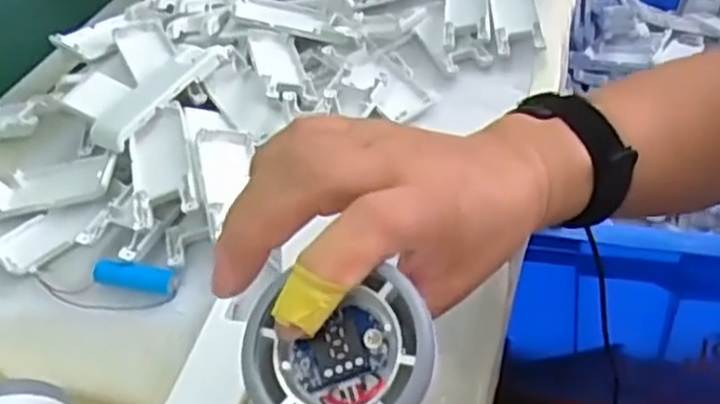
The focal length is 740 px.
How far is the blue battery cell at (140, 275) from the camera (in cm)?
44.0
